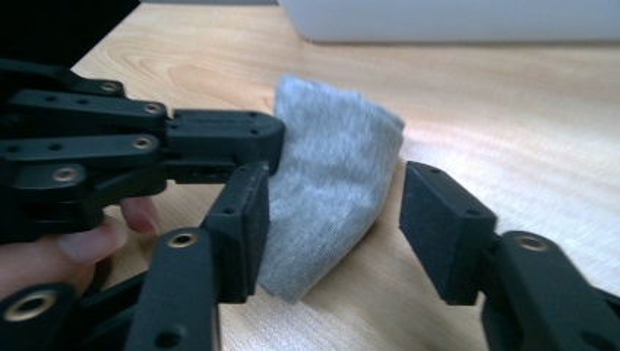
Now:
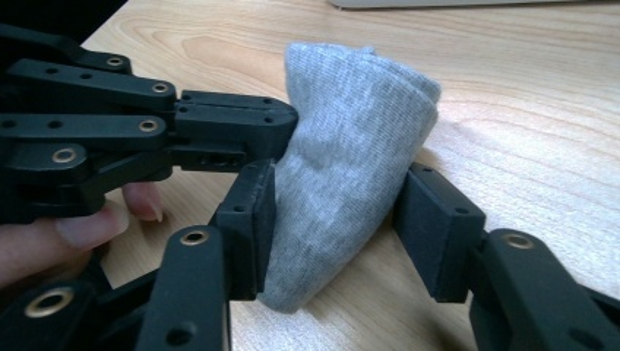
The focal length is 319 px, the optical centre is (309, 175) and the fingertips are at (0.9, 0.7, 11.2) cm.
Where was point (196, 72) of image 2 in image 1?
[182, 99]
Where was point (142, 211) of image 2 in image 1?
[141, 225]
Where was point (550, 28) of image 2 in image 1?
[482, 64]
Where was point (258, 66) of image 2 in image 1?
[238, 94]
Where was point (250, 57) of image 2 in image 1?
[232, 85]
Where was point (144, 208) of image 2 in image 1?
[142, 223]
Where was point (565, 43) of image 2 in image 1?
[492, 77]
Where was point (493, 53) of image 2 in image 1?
[437, 85]
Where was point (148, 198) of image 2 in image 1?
[146, 213]
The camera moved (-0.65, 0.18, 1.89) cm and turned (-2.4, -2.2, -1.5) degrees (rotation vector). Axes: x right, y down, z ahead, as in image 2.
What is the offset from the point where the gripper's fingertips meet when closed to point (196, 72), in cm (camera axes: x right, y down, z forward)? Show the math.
Same point in image 1: (182, 99)
Lens distortion: small
Without the rotation = (182, 99) rotated by (2.4, 2.2, 1.5) degrees = (197, 83)
Shift in y = 83 − 72 = 11 px
Pixels from centre = 83 − 175 = -92 px
Depth = (focal length × move down − pixels from centre × move ahead) / shift = (319 × 0.18 − (-92) × 1.89) / 11 = (57.42 − (-173.88)) / 11 = 231.3 / 11 = 21.0 cm
Right of the camera = (x − centre x) × depth / focal length = (196 − 309) × 21.0 / 319 = -7.4 cm
Down from the camera = (y − centre y) × depth / focal length = (72 − 175) × 21.0 / 319 = -6.8 cm
From the fingertips = (right, down, depth) − fingertips = (-7.4, -6.8, 21.0) − (0.9, 0.7, 11.2) = (-8.3, -7.5, 9.8) cm
If I closed now, would that point be between the fingertips? no
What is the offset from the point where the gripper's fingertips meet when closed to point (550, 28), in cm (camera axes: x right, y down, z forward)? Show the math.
Same point in image 1: (482, 64)
Lens distortion: small
Without the rotation = (482, 64) rotated by (2.4, 2.2, 1.5) degrees = (504, 51)
Shift in x = 504 − 550 = -46 px
Pixels from centre = 504 − 309 = 195 px
Depth = (focal length × move right − pixels from centre × move ahead) / shift = (319 × (-0.65) − 195 × 1.89) / (-46) = (-207.35 − 368.55) / (-46) = -575.9 / (-46) = 12.5 cm
Right of the camera ≈ 9.6 cm
Down from the camera ≈ -5.8 cm
From the fingertips = (right, down, depth) − fingertips = (9.6, -5.8, 12.5) − (0.9, 0.7, 11.2) = (8.7, -6.5, 1.3) cm
If I closed now, would that point be between the fingertips? no
